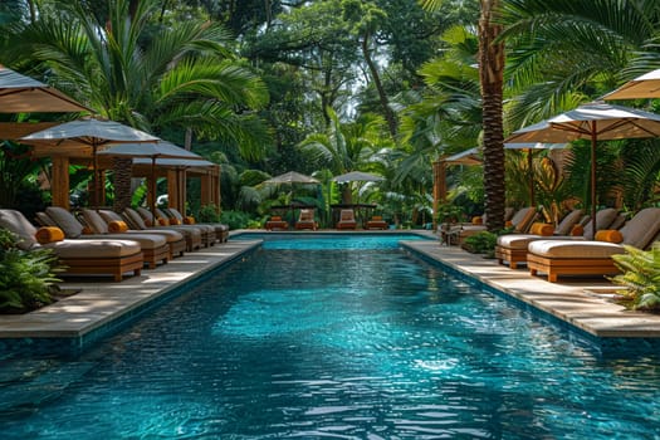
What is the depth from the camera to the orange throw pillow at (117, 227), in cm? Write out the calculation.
Edges: (108, 226), (128, 226)
Physical size across the view ≈ 35.7 cm
Size in the image = 128 - 108 = 20 px
Focal length ≈ 700 px
Distance from the camera = focal length · physical size / size in the image = 700 · 35.7 / 20 = 1249.5 cm
